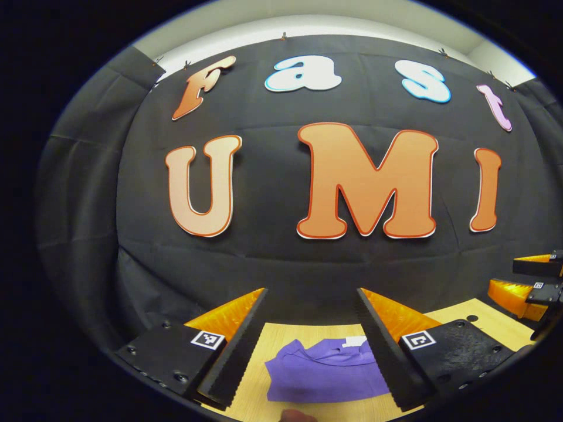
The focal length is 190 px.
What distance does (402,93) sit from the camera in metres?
0.367

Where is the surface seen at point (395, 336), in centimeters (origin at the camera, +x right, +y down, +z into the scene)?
(5.2, 7.0, 5.9)

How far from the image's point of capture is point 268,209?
482mm

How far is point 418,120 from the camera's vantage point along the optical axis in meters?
0.364

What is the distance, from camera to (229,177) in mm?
499

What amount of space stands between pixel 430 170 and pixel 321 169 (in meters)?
0.290

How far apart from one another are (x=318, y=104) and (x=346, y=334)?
0.814 m

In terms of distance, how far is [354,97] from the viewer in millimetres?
411

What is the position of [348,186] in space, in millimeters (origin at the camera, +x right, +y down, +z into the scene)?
(156, -68, 421)

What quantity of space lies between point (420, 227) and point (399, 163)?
0.199 metres

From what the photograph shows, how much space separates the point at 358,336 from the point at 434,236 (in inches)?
17.08

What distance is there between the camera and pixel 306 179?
45.1cm

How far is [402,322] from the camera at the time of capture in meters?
0.069

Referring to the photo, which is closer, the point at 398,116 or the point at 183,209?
the point at 398,116

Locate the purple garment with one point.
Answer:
(325, 375)

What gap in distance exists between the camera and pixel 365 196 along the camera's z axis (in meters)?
0.413

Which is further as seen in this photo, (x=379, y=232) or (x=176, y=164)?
(x=176, y=164)

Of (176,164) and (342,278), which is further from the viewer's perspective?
(176,164)
